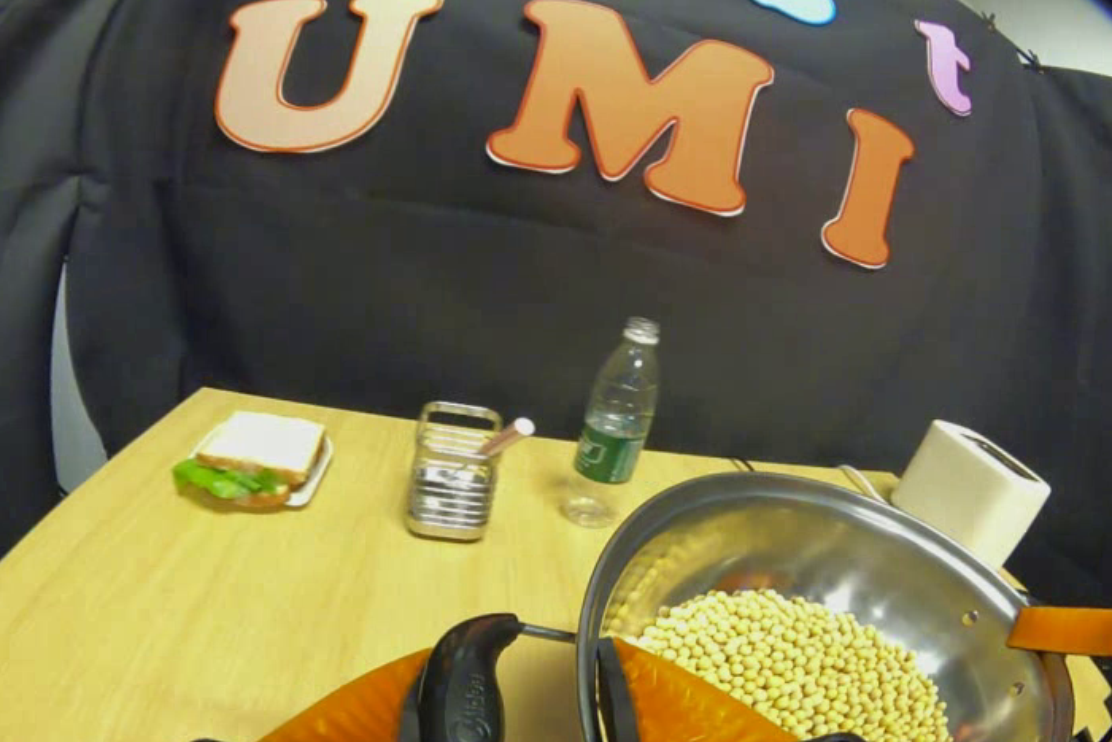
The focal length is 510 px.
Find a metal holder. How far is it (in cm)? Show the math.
Location: (451, 472)
Edge pixels: (414, 466), (494, 476)
Apparent size = sqrt((494 - 414)**2 + (476 - 466)**2) = 81 px
Actual size ~ 7.2 cm
Depth = focal length * actual size / apparent size = 510 * 7.2 / 81 = 45.3 cm
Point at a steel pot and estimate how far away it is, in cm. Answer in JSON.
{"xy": [868, 568], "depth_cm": 23.9}
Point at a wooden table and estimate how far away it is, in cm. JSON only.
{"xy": [135, 615], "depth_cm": 25.7}
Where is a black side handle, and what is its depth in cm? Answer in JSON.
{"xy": [471, 726], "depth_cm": 8.9}
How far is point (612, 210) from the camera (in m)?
0.624
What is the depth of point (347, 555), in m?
0.394
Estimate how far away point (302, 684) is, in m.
0.259
